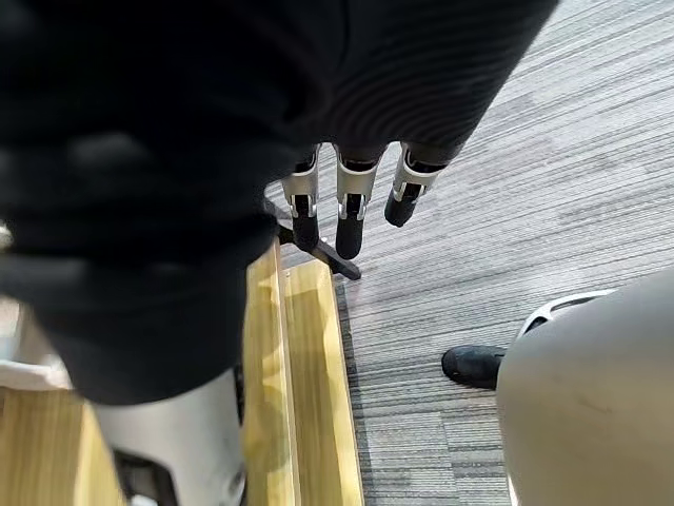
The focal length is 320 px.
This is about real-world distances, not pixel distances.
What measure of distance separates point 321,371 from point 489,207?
1.329 ft

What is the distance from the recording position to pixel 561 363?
0.100 metres

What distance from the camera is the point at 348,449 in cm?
46.9

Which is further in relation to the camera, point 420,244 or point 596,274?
point 420,244

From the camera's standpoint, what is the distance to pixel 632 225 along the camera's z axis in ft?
1.503

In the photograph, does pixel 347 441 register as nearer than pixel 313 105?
No

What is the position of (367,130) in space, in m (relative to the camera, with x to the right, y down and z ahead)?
(0.009, -0.029, 0.069)

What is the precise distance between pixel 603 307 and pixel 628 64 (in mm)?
676

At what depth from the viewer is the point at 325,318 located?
0.536m

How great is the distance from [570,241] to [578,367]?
50.4cm

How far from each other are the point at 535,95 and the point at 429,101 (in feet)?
2.227

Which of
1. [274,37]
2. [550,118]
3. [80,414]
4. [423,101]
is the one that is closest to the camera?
[274,37]

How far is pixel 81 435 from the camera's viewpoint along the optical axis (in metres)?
0.241

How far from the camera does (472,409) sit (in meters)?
0.492

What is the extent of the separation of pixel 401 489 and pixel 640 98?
733mm

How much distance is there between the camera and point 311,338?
0.531 m

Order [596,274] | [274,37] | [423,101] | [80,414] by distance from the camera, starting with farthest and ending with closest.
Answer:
[596,274] > [80,414] > [423,101] > [274,37]

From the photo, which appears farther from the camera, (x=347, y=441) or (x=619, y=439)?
(x=347, y=441)

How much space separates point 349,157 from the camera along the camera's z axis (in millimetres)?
104

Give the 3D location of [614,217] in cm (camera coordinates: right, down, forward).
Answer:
(43.2, -7.3, 47.0)

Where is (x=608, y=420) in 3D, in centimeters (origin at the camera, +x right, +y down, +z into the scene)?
(7.3, 4.0, 8.0)

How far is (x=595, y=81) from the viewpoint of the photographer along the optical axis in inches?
20.70

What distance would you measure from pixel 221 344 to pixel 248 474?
330 millimetres
